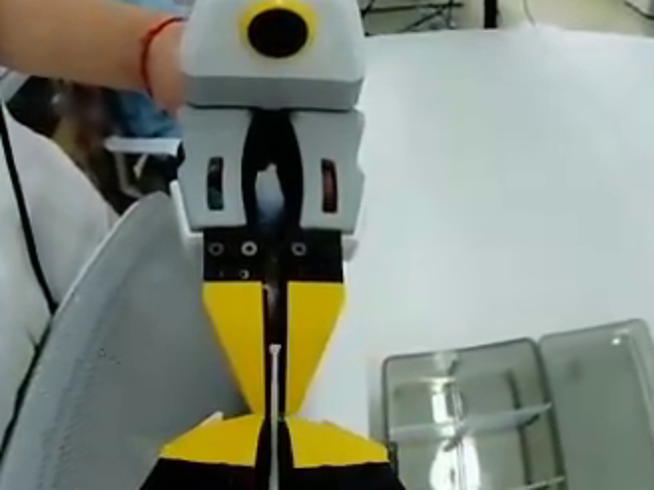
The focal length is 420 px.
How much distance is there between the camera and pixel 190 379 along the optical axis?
11.18 inches

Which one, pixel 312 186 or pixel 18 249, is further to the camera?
pixel 18 249

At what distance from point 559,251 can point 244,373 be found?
0.352 m

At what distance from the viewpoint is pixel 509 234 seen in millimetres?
393

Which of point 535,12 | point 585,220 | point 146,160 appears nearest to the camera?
point 585,220

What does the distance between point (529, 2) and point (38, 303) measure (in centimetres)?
347.1

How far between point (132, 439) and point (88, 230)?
5.74 inches

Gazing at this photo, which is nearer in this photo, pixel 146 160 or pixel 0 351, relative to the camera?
pixel 0 351

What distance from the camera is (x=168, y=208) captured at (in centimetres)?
28.9

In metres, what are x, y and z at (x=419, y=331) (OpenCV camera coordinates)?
(0.078, 0.072, 0.343)

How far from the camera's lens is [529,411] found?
0.240 m

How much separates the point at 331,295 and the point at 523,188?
14.29 inches

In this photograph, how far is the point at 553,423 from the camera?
0.779ft

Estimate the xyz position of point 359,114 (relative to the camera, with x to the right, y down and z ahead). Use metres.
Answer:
(0.016, -0.058, 0.183)

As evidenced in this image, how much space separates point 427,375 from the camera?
31.6cm

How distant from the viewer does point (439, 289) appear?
1.197 ft

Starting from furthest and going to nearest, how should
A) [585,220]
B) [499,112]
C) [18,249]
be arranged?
1. [499,112]
2. [585,220]
3. [18,249]

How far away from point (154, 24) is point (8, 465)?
0.290 m

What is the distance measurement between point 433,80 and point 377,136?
165 mm

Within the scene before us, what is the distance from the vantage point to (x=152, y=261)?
27.3 cm

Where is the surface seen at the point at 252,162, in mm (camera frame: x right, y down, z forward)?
(-32, -35, 176)

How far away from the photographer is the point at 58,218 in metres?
0.226
